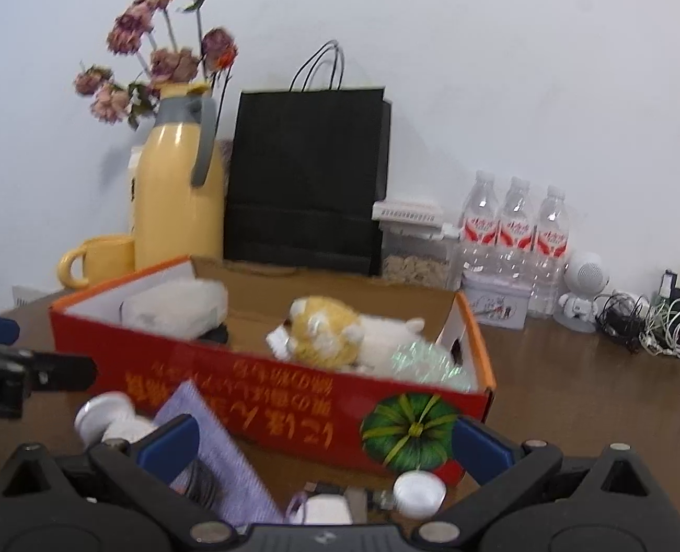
[request] Estimate depth: the spot at (454, 41). Measure in centimeters.
[reply] 58.7 cm.
[request] Depth reading at the round white cap at (419, 493), in centimeters?
[reply] 18.9 cm.
[request] Out of the spot at (163, 323) and the spot at (32, 200), which one is the farther away?
[reply] The spot at (32, 200).
[request] In three-dimensional space, how far apart are the round white cap at (419, 493) and the spot at (192, 321), in centimeters?
[reply] 21.5 cm.
